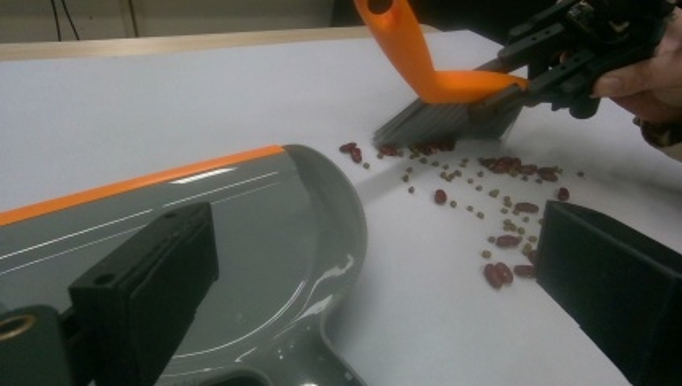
Estimate the camera's range to the surface at (494, 97). (Unit: metres) Answer in JSON. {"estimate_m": 0.261}
Tell me which of the surface at (234, 118) and the surface at (20, 246) sits nearer to the lens. Answer in JSON. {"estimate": "surface at (20, 246)"}
Next: the surface at (393, 71) or the surface at (433, 47), which is closer to the camera? Answer in JSON. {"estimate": "surface at (393, 71)"}
Give me the depth of the surface at (436, 78). (Unit: metres) Answer in JSON. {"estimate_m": 0.240}
How far is the surface at (299, 277) from me, looking through this camera in metres? Answer in JSON. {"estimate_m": 0.185}
How far is the surface at (20, 246) from the surface at (299, 277) in metres? Answer in JSON. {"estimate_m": 0.132}
how far the surface at (393, 71) from the surface at (436, 78)
(Unit: metres) Answer in JSON. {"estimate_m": 0.205}
If you stretched a string from the surface at (494, 97) straight to the surface at (234, 118), how long would it be in metres? Answer in JSON. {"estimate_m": 0.206}
